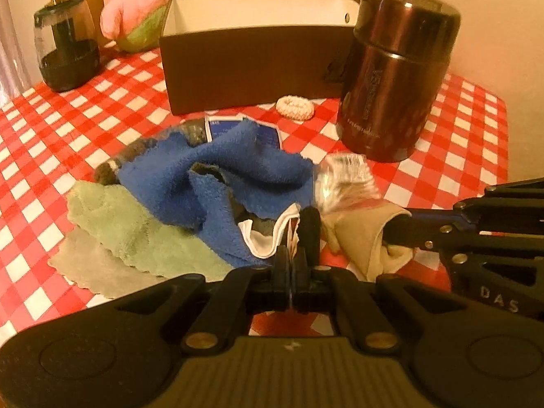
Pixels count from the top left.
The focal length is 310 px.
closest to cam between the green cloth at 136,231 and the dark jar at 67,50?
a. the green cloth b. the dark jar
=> a. the green cloth
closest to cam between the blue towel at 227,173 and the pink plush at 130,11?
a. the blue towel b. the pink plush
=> a. the blue towel
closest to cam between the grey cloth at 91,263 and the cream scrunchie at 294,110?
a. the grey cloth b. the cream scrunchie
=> a. the grey cloth
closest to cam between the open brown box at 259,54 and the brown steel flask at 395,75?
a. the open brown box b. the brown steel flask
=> b. the brown steel flask
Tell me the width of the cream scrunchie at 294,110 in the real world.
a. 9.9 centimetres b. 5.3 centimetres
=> b. 5.3 centimetres
